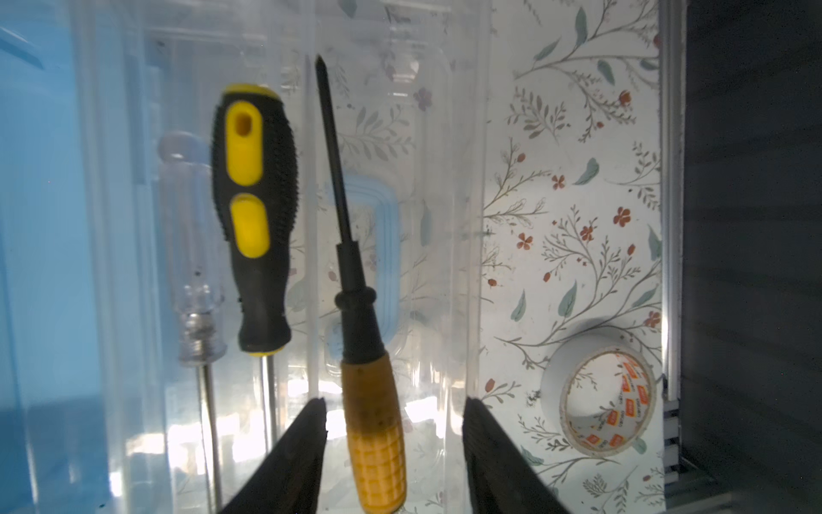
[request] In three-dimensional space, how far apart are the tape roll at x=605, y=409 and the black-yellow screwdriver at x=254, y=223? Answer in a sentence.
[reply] The estimated distance from the black-yellow screwdriver to the tape roll is 33.2cm.
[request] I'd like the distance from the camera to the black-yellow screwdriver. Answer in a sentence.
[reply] From the viewpoint of this photo, the black-yellow screwdriver is 9.2cm away.
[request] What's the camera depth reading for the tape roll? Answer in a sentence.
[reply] The tape roll sits 26.7cm from the camera.
